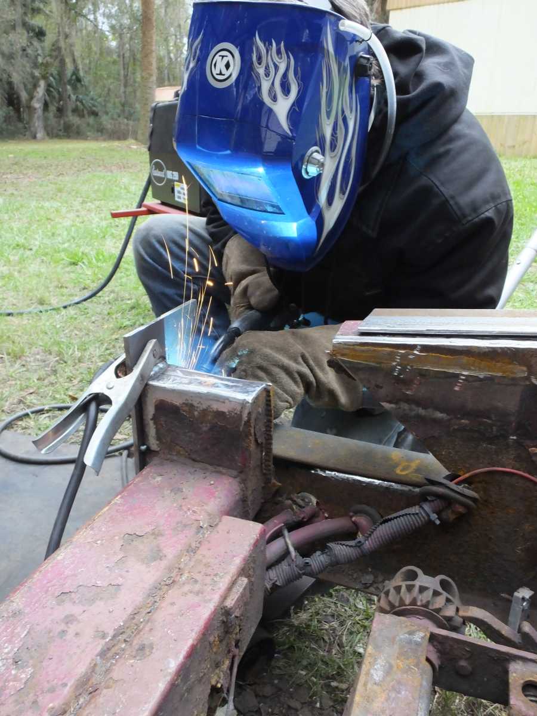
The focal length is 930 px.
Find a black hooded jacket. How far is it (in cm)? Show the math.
Pixel: (415, 201)
Endpoints: (361, 317), (465, 53)
Apparent size = √((465 − 361)² + (317 − 53)²) = 284 px
Physical size ≈ 43.0 cm
Depth = focal length × physical size ÷ apparent size = 930 × 43.0 ÷ 284 = 140.8 cm
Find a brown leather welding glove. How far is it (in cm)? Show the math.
Pixel: (293, 367)
Endpoints: (228, 348), (360, 390)
Apparent size = √((360 − 228)² + (390 − 348)²) = 139 px
Physical size ≈ 19.3 cm
Depth = focal length × physical size ÷ apparent size = 930 × 19.3 ÷ 139 = 129.1 cm
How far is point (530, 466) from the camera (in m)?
1.034
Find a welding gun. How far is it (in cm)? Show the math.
Pixel: (254, 325)
Endpoints: (207, 360), (296, 307)
Apparent size = √((296 − 207)² + (360 − 307)²) = 104 px
Physical size ≈ 16.9 cm
Depth = focal length × physical size ÷ apparent size = 930 × 16.9 ÷ 104 = 151.1 cm
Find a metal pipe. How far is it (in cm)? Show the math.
Pixel: (355, 456)
Endpoints: (273, 440), (445, 473)
Apparent size = √((445 − 273)² + (473 − 440)²) = 175 px
Physical size ≈ 22.4 cm
Depth = focal length × physical size ÷ apparent size = 930 × 22.4 ÷ 175 = 119.0 cm
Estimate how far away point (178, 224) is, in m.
1.959
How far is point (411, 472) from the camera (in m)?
1.156
